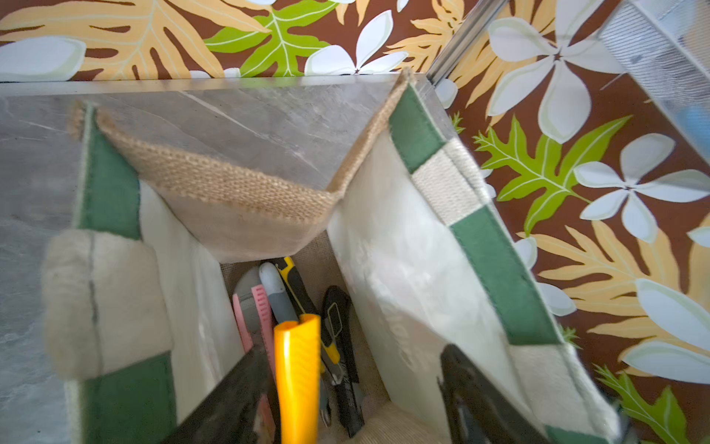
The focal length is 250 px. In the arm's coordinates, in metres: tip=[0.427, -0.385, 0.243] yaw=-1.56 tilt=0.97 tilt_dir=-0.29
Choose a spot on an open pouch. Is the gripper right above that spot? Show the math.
Open pouch: pixel (246, 192)
Spot straight below the gripper: (276, 349)
Gap right in the picture ≈ -0.047 m
Gap up in the picture ≈ 0.059 m
Picture right, in the arm's axes = (cos(yaw), sin(yaw)) = (cos(-1.56), sin(-1.56)) = (0.011, -1.000)
Picture up, in the arm's axes = (-sin(yaw), cos(yaw)) = (1.000, 0.011)
Move = gap right · picture right + gap up · picture up = -0.047 · (0.011, -1.000) + 0.059 · (1.000, 0.011) = (0.058, 0.048) m
Target = tip + move = (0.427, -0.385) + (0.058, 0.048) = (0.485, -0.337) m
Length of the move = √(0.058² + 0.048²) = 0.075 m
Lined up (within 0.02 m)? 0.075 ≥ 0.02, so no
